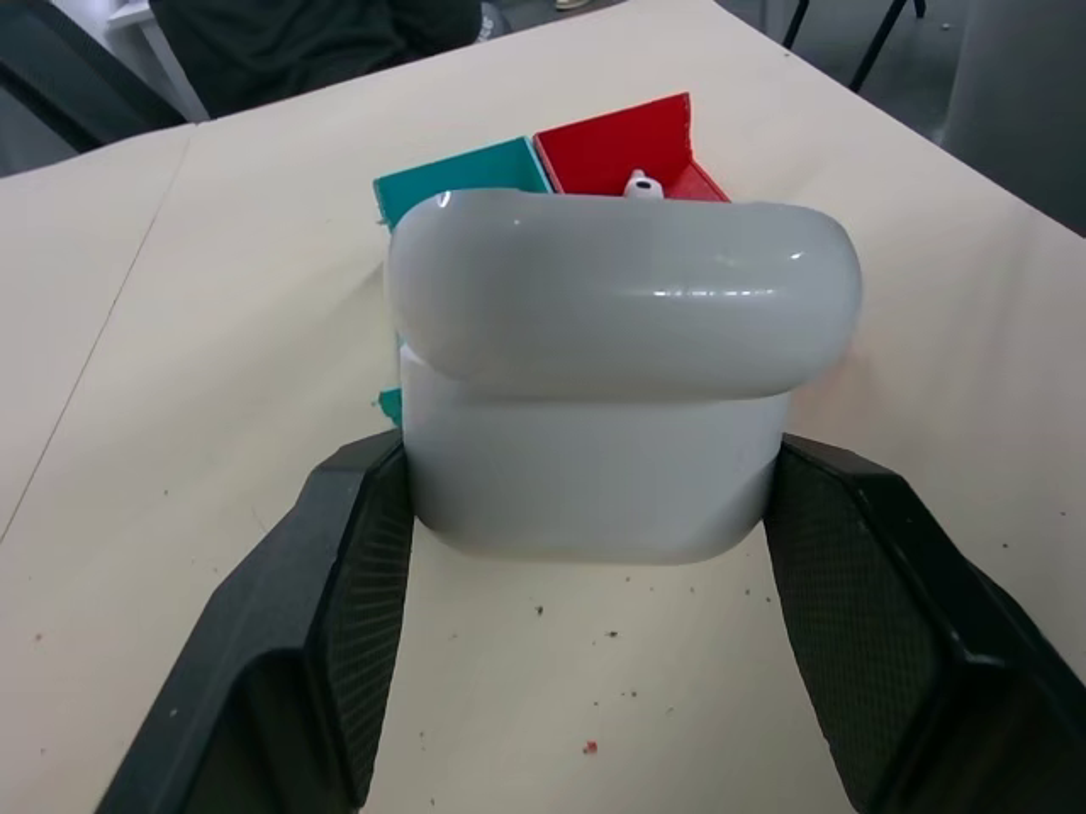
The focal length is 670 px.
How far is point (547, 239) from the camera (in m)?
0.073
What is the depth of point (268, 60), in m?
0.862
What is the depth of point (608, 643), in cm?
18.9
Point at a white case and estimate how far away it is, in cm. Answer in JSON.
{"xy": [620, 399], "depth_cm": 8.1}
